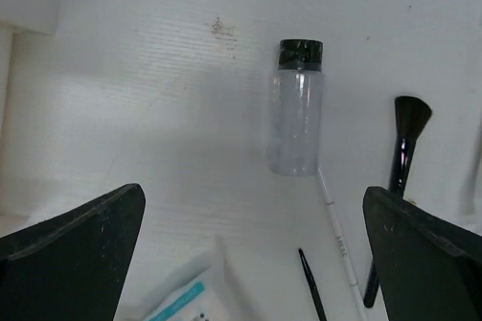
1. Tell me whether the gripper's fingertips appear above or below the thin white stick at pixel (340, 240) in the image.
above
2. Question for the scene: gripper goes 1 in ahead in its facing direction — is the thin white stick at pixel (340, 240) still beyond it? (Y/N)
Y
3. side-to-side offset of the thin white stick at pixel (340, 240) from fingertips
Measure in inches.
2.5 right
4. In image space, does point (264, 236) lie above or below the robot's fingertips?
below
